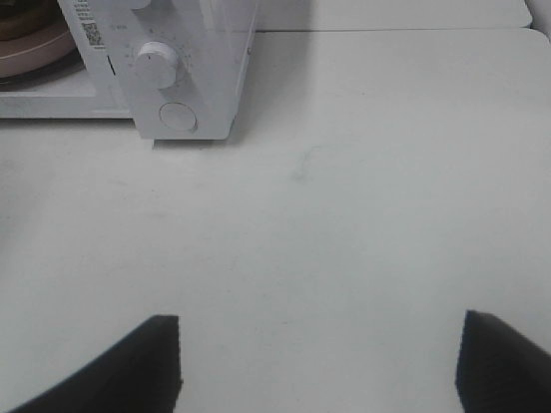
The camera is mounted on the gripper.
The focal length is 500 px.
> Need to know: does aligning with the white dial seen at (x=156, y=64) require a leftward move of the jaws? (yes/no)
Yes
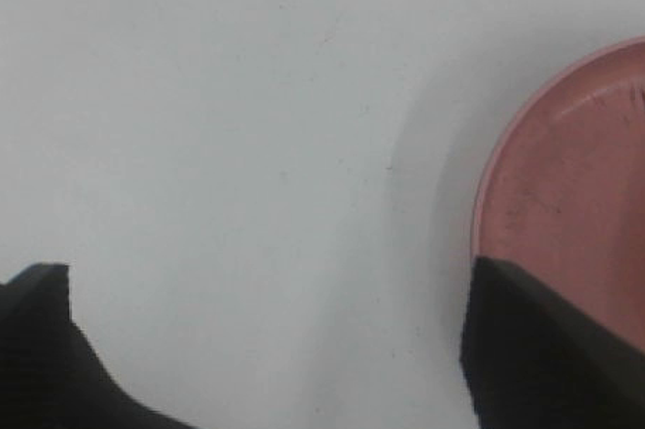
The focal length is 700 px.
> Need to know: does aligning with the pink plate seen at (x=596, y=174) require a leftward move of the jaws? (yes/no)
No
